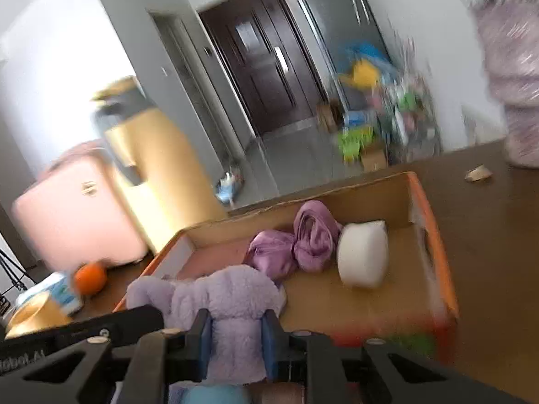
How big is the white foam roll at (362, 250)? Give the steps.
True size ≈ 6.3 cm
Endpoints: (362, 223), (362, 287)
Apparent size = 287 − 223 = 64 px
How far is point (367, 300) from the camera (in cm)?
31.1
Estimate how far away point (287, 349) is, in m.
0.099
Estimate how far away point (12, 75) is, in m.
2.763
